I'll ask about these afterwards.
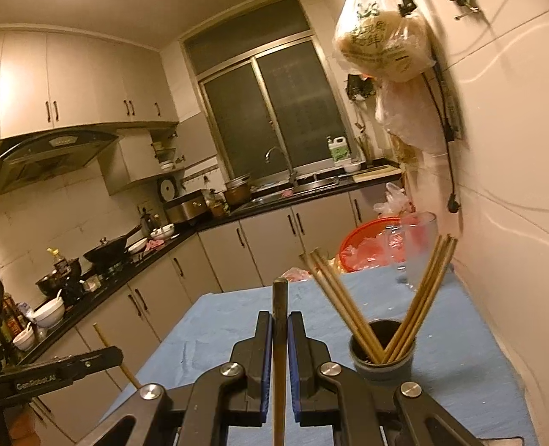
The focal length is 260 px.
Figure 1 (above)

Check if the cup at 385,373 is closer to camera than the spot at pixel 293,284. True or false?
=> True.
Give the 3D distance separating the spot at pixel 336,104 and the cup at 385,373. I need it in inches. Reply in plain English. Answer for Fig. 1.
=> The 3D distance between the spot at pixel 336,104 and the cup at 385,373 comes to 83.3 inches.
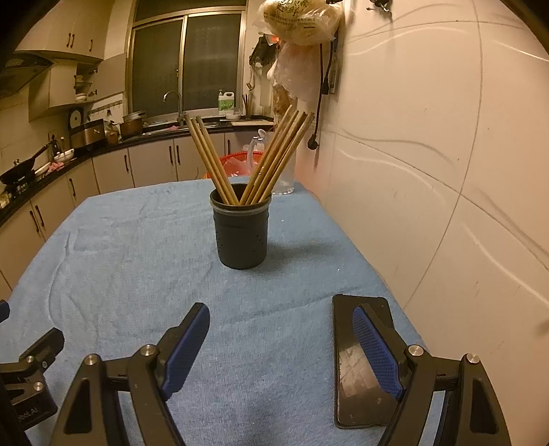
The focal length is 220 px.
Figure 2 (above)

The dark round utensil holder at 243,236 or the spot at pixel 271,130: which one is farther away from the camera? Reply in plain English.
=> Depth comparison of the dark round utensil holder at 243,236 and the spot at pixel 271,130: the farther is the spot at pixel 271,130.
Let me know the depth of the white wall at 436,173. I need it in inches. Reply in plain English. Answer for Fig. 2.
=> The range from the camera to the white wall at 436,173 is 11.0 inches.
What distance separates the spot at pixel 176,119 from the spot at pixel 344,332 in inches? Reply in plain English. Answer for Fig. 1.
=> As the crow flies, the spot at pixel 176,119 to the spot at pixel 344,332 is 91.5 inches.
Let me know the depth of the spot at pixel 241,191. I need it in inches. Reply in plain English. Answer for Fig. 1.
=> The camera is separated from the spot at pixel 241,191 by 81.9 inches.
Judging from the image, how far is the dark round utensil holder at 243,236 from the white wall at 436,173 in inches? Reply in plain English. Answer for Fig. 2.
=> The estimated distance from the white wall at 436,173 to the dark round utensil holder at 243,236 is 12.6 inches.
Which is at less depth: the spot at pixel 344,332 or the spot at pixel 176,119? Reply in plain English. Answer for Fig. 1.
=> Between the spot at pixel 176,119 and the spot at pixel 344,332, the nearer to the camera turns out to be the spot at pixel 344,332.
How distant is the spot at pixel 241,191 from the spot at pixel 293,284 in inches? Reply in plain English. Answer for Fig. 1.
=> The direct distance between the spot at pixel 293,284 and the spot at pixel 241,191 works out to 59.1 inches.
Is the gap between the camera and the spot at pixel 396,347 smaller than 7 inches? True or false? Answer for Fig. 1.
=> False.
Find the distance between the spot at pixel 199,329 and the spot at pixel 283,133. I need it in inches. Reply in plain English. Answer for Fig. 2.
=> Measured in 3D, the distance from the spot at pixel 199,329 to the spot at pixel 283,133 is 10.1 inches.
